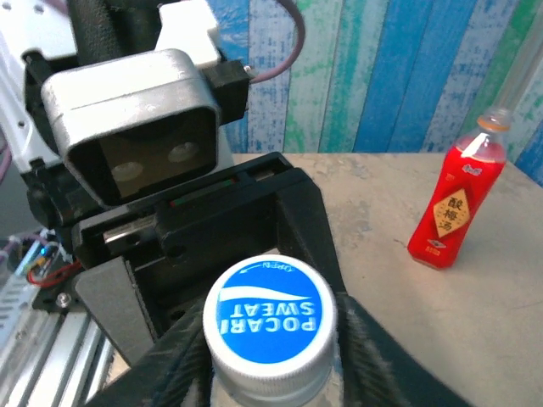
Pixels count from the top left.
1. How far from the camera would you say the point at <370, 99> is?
68.8 centimeters
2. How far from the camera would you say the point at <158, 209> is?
14.0 centimeters
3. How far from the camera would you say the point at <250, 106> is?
67.2 centimeters
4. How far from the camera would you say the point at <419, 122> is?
73.4 centimeters
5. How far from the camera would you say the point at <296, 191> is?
14.4 centimeters
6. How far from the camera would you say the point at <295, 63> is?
62.6 centimeters
